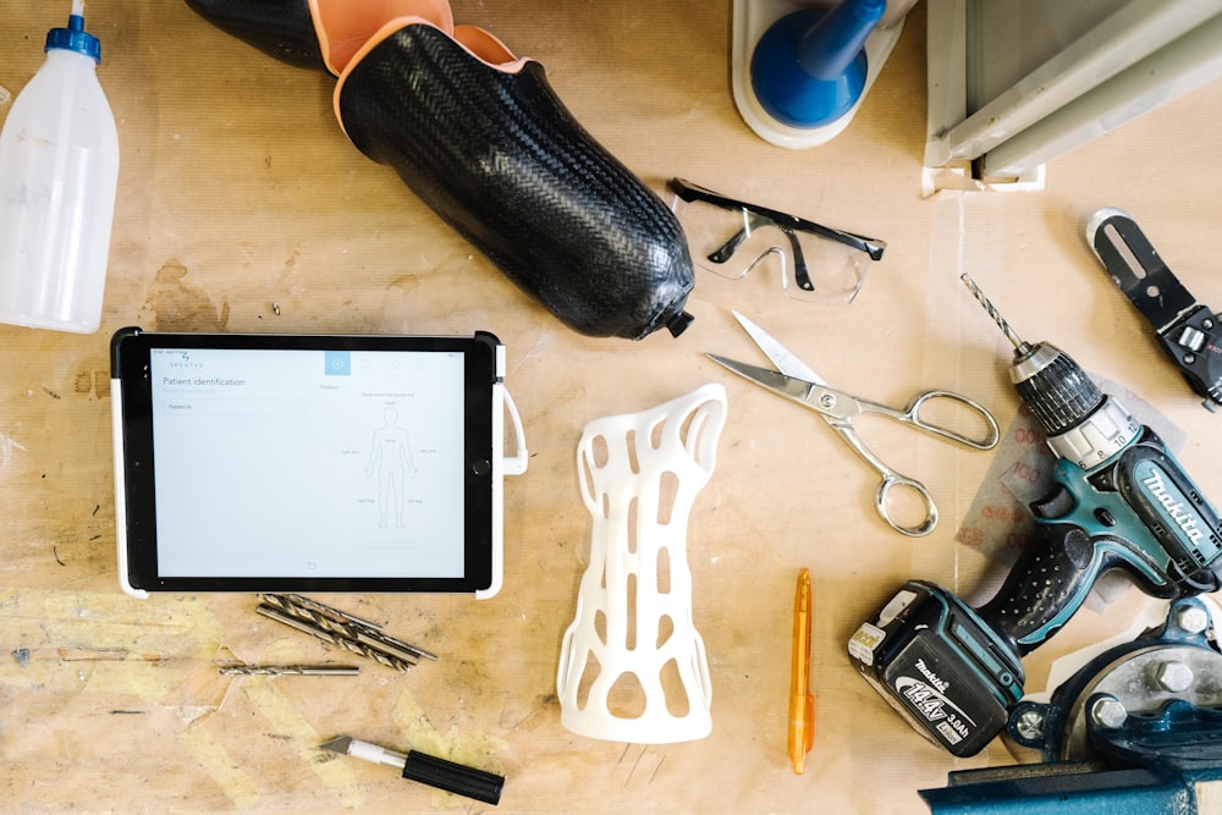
If I'm looking through this camera, how far away is the tablet computer (mm)? 611
Depth to the scissors, please. [mm] 646
I'm wondering how far the orange pen seen at (802, 679) is from the spot at pixel (121, 288). [mm] 517
What's the depth to the clear lens of safety glasses (mm)? 641
